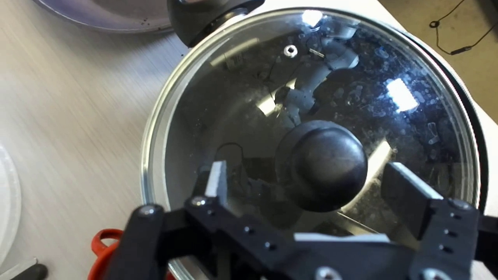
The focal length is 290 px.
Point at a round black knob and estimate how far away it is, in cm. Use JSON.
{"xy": [320, 158], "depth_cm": 16.2}
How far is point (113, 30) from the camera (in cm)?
28.8
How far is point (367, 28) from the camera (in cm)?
20.9
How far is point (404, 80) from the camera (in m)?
0.205
